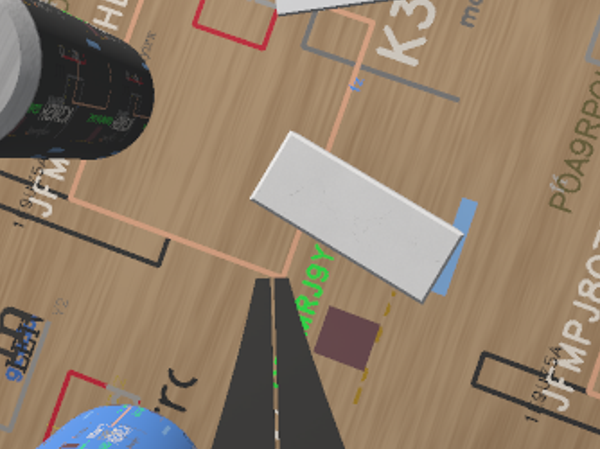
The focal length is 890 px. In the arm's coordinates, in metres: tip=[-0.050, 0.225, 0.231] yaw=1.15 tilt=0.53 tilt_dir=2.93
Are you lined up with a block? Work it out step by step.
Block: at (356, 216)
Going straight down, the gripper lands at: (323, 233)
Offset right in the image ≈ 0.013 m
Offset up in the image ≈ 0.006 m
Image right, in the arm's axes = (cos(yaw), sin(yaw)) = (cos(1.15), sin(1.15)) = (0.408, 0.913)
Image up, in the arm's axes = (-sin(yaw), cos(yaw)) = (-0.913, 0.408)
Move = offset right × image right + offset up × image up = 0.013 × (0.408, 0.913) + 0.006 × (-0.913, 0.408) = (0.000, 0.014) m
Goal = tip + move = (-0.050, 0.225) + (0.000, 0.014) = (-0.050, 0.239) m
Length of the move = √(0.000² + 0.014²) = 0.014 m
Lined up (within 0.02 m)? 0.014 < 0.02, so yes
